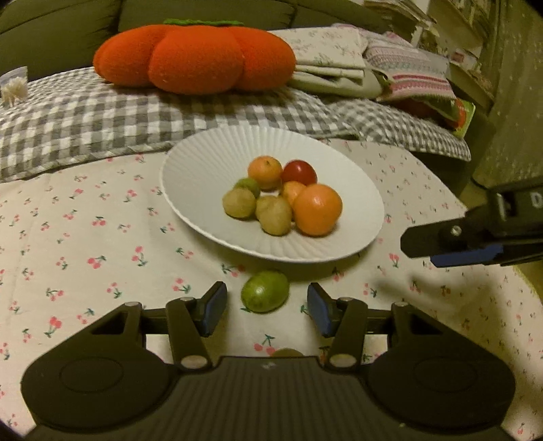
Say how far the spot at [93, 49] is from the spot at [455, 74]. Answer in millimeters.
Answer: Best guess: 1718 mm.
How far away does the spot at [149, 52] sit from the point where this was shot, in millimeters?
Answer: Approximately 240 mm.
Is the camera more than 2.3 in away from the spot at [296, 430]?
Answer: no
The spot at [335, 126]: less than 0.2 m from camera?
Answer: no
